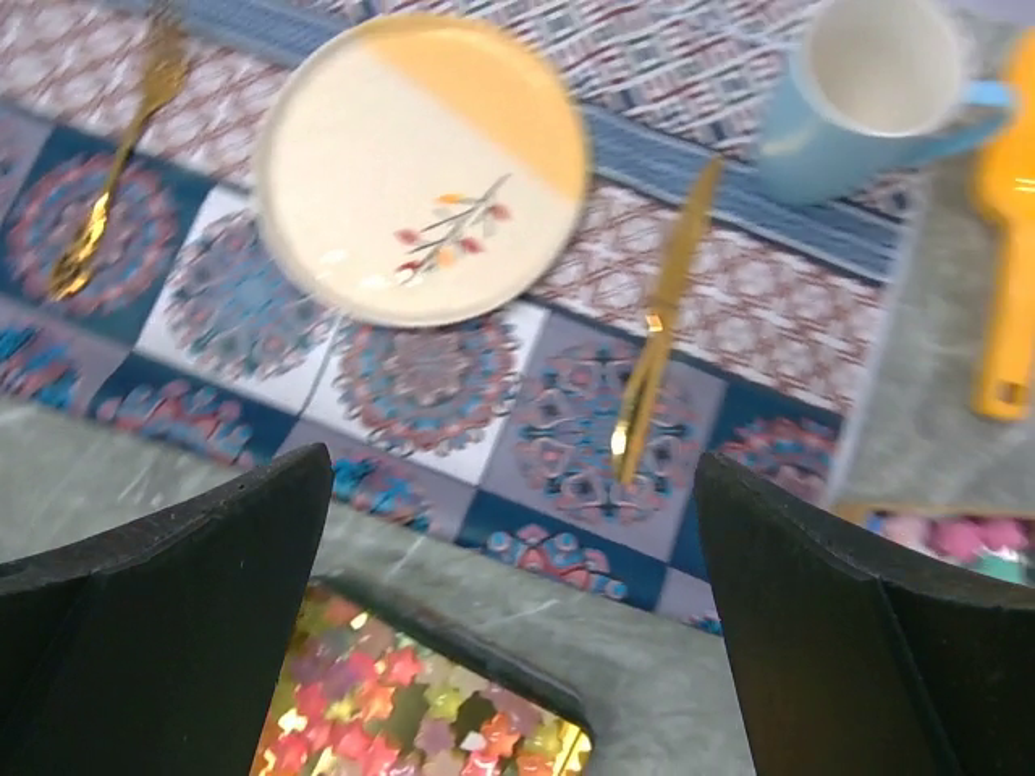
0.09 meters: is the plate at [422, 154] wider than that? Yes.
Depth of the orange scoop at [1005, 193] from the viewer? Roughly 0.368 meters.
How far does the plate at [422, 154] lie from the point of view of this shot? Roughly 0.403 meters.
